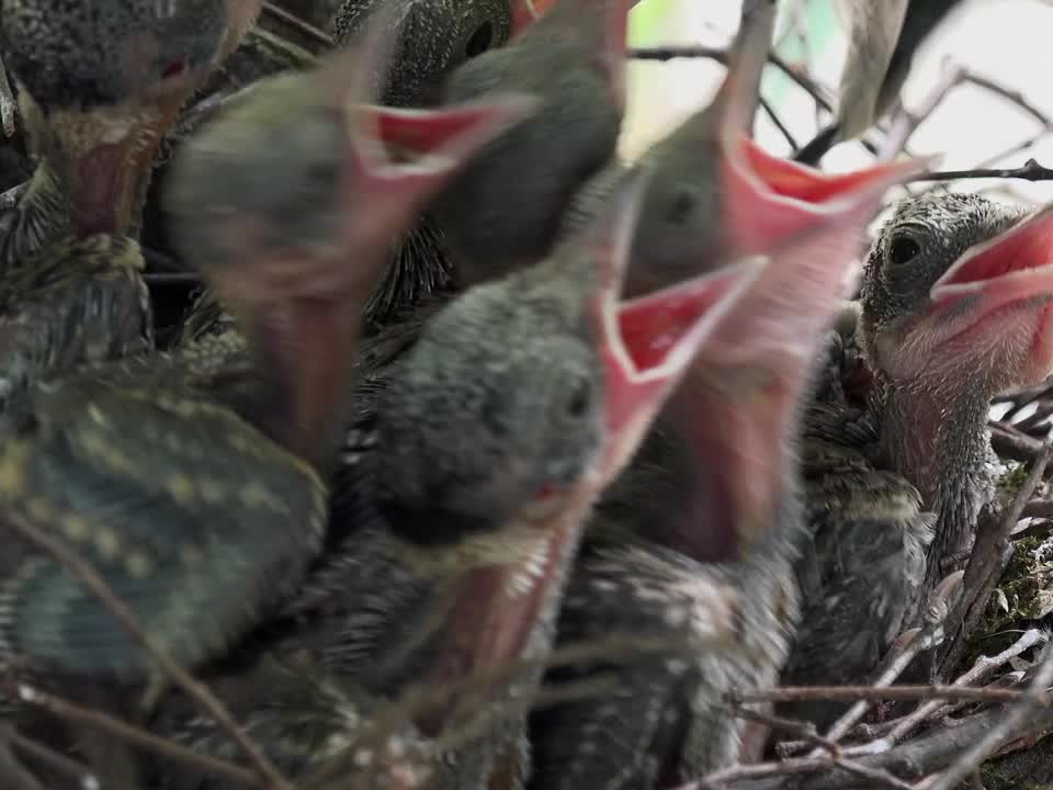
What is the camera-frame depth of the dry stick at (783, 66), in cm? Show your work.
Edge pixels: (648, 47), (825, 152)
Physical size across the line of sight ≈ 3.3 cm
Apparent size = √((825 − 648)² + (152 − 47)²) = 206 px
Focal length ≈ 11430 px
Distance from the camera = focal length × physical size ÷ apparent size = 11430 × 3.3 ÷ 206 = 183.1 cm
